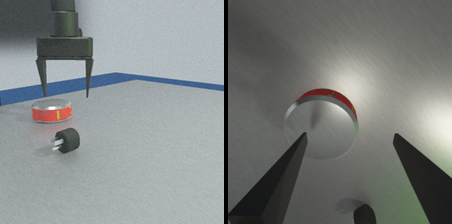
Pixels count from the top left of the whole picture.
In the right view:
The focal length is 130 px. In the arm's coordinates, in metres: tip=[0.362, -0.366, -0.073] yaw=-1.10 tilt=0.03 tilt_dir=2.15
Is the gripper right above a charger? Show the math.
Charger: at (364, 215)
Spot straight below the gripper: (349, 131)
Error right in the image: about 0.031 m
Error up in the image: about -0.172 m
Image right, in the arm's axes = (cos(yaw), sin(yaw)) = (cos(-1.10), sin(-1.10)) = (0.454, -0.891)
Image up, in the arm's axes = (-sin(yaw), cos(yaw)) = (0.891, 0.454)
Move = error right * image right + error up * image up = 0.031 * (0.454, -0.891) + (-0.172) * (0.891, 0.454) = (-0.139, -0.106) m
Target = tip + move = (0.362, -0.366) + (-0.139, -0.106) = (0.223, -0.472) m
Distance to move = sqrt((-0.139)^2 + (-0.106)^2) = 0.175 m
Lined up (within 0.02 m)? 0.175 >= 0.02, so no
